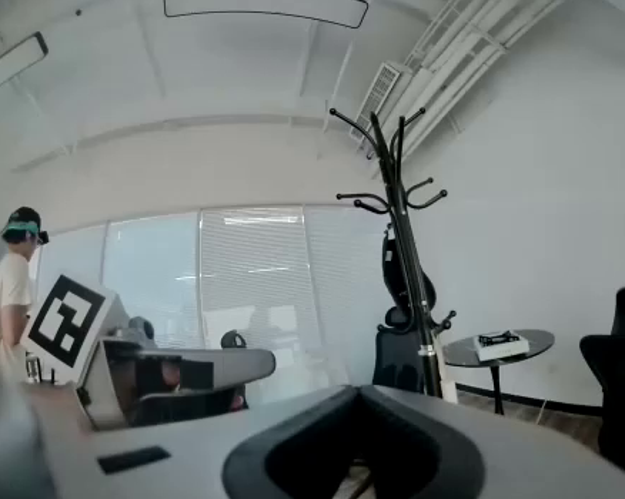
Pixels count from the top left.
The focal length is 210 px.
1. Which is the more distant of the spot at x=487, y=191 and the spot at x=413, y=164?
the spot at x=413, y=164
2. Is the spot at x=300, y=111 or is the spot at x=477, y=377 the farther one from the camera?
the spot at x=300, y=111
3. Depth of the spot at x=458, y=146 from the viewer (m)? No need to be exact.
1.8 m
4. What distance separates the spot at x=171, y=190 from the camera (m)? No need to be exact.
2.2 m
5. How far off is the spot at x=458, y=146 from the spot at x=300, y=111 (m)? No need to be exact.
1.9 m
6. What's the range from the camera to the spot at x=234, y=180 (m)? No need to be exact.
2.4 m
7. Straight-line distance, the spot at x=487, y=191 to the spot at x=234, y=180 (m)? No need to be exact.
2.5 m
